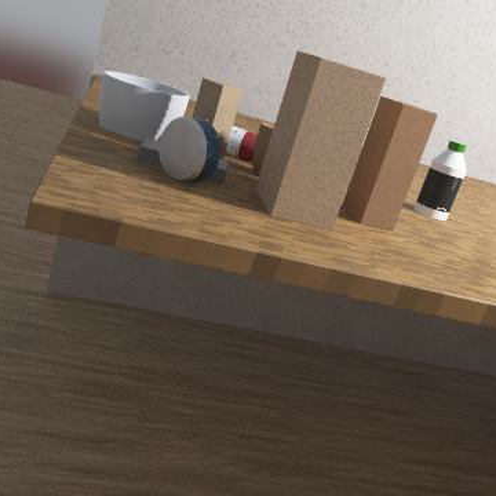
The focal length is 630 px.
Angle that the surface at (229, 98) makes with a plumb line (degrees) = 0
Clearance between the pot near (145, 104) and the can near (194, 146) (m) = 0.156
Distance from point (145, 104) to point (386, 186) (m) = 0.391
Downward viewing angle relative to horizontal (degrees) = 18
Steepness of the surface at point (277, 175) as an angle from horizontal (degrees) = 89
